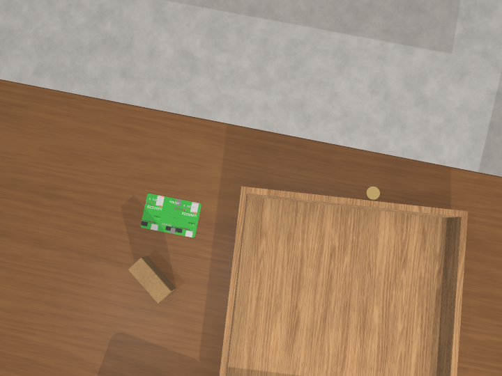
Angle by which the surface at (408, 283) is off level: 0 deg
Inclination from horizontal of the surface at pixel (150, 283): 0 deg
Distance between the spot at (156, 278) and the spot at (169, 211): 0.109 m
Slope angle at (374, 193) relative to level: 0 deg
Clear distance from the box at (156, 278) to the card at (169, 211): 0.041 m
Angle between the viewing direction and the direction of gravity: 6 deg
